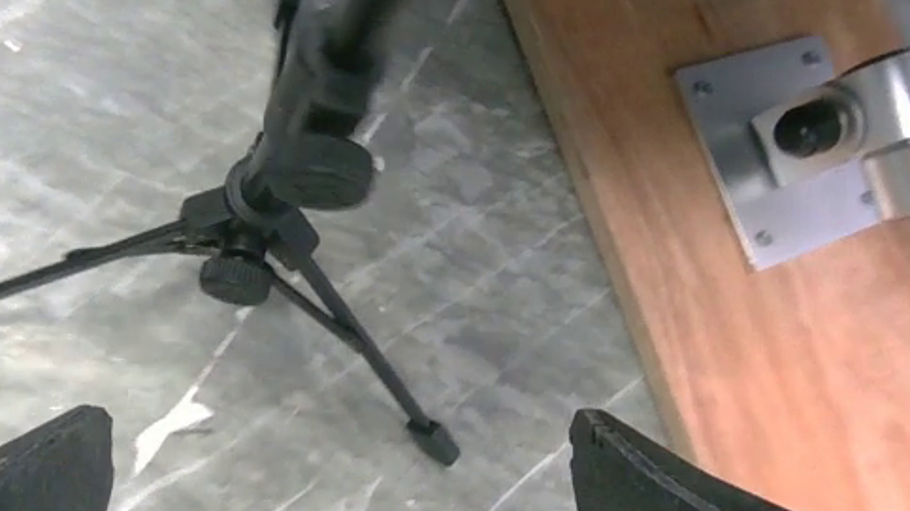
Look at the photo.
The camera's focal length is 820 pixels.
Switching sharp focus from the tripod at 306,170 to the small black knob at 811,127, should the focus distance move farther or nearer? Farther.
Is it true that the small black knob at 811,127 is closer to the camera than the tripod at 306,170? No.
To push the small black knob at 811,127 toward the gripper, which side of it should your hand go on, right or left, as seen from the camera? Right.
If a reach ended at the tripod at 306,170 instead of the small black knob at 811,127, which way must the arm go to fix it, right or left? Right.
